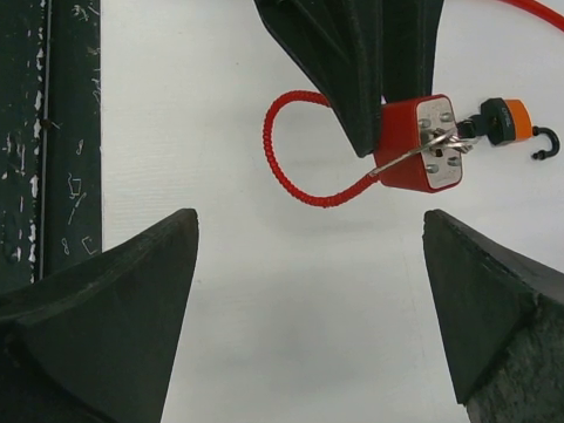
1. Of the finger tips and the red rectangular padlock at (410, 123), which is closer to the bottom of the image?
The finger tips are nearer the bottom of the image than the red rectangular padlock at (410, 123).
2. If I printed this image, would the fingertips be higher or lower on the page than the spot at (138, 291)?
In the image, the fingertips appear higher than the spot at (138, 291).
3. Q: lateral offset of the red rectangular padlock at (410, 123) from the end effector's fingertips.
About 1.4 inches to the right, I think.
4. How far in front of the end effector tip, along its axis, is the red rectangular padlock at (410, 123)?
1.2 inches along the approach axis.
